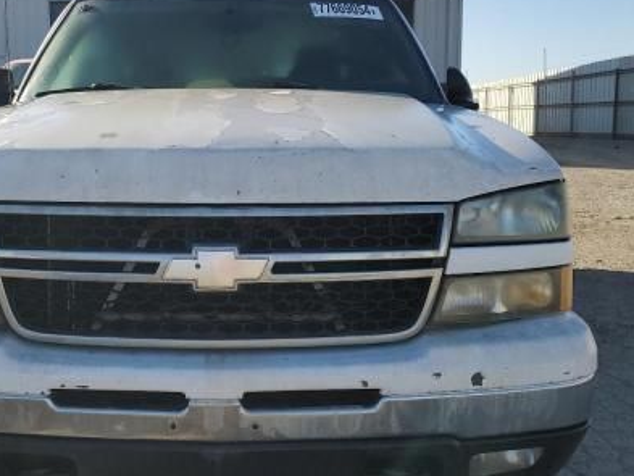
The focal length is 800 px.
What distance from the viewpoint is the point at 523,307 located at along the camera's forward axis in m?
2.28

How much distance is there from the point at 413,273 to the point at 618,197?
34.2ft

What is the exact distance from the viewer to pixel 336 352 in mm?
2089

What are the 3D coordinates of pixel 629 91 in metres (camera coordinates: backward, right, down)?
(-28.47, 10.66, -5.03)

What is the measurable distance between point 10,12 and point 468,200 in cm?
2516

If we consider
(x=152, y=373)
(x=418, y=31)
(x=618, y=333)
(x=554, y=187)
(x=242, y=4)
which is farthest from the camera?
(x=418, y=31)

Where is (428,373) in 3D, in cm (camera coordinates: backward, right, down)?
(-207, 28, 34)

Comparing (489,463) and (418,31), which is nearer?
(489,463)

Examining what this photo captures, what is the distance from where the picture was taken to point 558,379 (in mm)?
2168

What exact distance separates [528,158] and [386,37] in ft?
5.13

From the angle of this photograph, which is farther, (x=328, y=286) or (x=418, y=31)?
(x=418, y=31)

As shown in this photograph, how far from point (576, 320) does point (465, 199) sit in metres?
0.49

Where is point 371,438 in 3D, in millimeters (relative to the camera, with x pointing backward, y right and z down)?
(-2033, 136, 501)

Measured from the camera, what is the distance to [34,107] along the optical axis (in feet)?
9.65

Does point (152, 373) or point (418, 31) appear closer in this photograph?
point (152, 373)

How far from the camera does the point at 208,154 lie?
7.00ft

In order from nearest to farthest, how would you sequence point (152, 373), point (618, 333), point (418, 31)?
point (152, 373), point (618, 333), point (418, 31)

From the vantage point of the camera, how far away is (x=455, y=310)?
219 centimetres

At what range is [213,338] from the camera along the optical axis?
205 cm

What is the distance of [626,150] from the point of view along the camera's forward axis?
74.3 feet

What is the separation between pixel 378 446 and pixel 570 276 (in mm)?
788

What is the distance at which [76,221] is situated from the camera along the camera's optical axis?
6.77 feet

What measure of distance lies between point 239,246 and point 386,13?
2.23 metres
